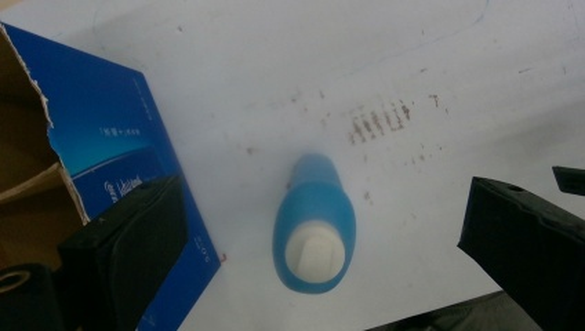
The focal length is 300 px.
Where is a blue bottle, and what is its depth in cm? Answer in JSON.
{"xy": [313, 240], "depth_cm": 15.7}
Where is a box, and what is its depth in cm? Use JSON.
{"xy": [86, 146], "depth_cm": 21.5}
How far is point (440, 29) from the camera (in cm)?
31.5
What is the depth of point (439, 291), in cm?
35.5
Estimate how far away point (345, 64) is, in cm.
32.6
